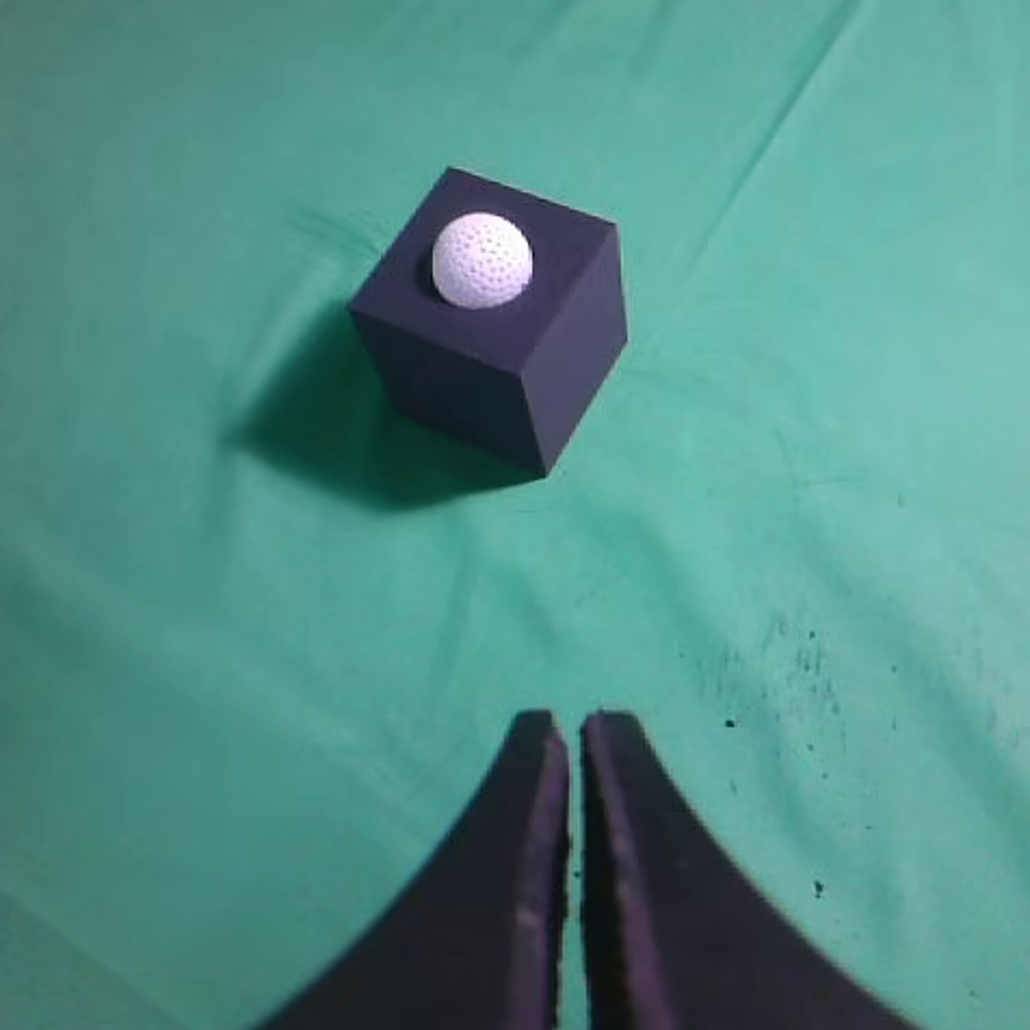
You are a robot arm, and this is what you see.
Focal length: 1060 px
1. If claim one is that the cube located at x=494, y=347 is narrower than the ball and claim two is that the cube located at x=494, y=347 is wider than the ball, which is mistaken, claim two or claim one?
claim one
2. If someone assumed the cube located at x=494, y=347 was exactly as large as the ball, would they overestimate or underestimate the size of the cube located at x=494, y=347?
underestimate
